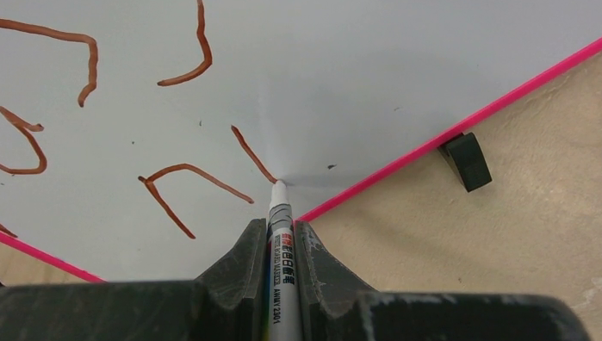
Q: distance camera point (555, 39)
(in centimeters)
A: about 15.6cm
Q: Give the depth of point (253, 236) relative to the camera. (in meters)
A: about 0.119m
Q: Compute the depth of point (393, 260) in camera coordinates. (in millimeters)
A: about 220mm
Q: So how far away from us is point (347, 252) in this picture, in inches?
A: about 9.0in
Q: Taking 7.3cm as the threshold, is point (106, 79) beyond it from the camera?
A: yep
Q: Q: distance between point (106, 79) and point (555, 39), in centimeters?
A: about 18.2cm
